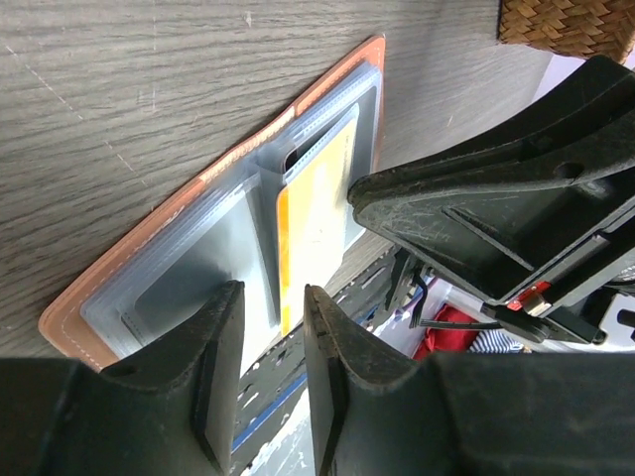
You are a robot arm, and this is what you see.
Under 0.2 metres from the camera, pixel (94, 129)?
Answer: Yes.
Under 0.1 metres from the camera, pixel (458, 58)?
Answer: No.
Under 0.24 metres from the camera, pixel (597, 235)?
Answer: Yes.
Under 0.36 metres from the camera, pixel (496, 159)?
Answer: Yes.
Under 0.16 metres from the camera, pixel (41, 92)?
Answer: Yes.
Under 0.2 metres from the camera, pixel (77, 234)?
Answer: Yes.
